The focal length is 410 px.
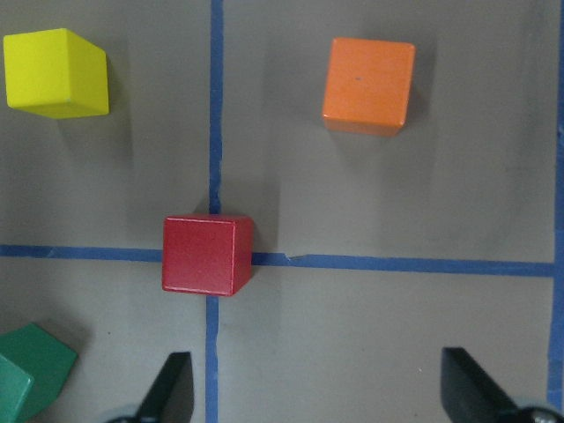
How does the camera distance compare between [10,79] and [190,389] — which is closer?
[190,389]

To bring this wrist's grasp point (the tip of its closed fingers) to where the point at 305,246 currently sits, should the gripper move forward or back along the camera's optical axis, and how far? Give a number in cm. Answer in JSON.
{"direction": "forward", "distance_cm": 14.4}

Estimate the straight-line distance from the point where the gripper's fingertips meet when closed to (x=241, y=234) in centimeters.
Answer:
12.9

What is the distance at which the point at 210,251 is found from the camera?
0.264 metres

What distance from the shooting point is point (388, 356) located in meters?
0.299

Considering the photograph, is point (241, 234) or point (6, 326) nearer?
point (241, 234)

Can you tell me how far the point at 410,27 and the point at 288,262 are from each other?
188mm

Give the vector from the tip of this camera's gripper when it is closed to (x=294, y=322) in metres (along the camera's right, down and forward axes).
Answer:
(-0.004, 0.026, 0.148)

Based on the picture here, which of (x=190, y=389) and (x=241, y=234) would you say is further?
(x=241, y=234)

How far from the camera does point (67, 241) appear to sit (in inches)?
13.08

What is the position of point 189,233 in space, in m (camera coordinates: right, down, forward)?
(-0.061, 0.015, 0.266)

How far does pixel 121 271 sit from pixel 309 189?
0.164 metres

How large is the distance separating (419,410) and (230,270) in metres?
0.174

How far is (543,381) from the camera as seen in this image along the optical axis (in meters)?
0.284

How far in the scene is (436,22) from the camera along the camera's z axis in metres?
0.284

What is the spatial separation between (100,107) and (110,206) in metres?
0.077

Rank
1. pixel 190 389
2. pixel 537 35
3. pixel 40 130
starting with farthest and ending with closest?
pixel 40 130
pixel 537 35
pixel 190 389

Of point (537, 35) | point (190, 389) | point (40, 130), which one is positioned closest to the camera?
point (190, 389)

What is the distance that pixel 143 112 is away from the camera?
0.317 metres

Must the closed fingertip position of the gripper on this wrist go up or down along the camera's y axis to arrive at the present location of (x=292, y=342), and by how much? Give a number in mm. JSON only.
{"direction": "down", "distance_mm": 41}

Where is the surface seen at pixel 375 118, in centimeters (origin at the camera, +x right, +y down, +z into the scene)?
(5.5, -5.6, 24.5)

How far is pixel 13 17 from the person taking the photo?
0.330 m

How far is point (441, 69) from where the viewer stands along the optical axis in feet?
0.934

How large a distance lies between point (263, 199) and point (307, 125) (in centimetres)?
6.4

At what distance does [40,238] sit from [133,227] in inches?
3.27

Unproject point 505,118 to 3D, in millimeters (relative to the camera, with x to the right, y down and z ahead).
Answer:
(152, -64, 280)

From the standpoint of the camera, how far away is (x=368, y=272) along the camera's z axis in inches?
11.75
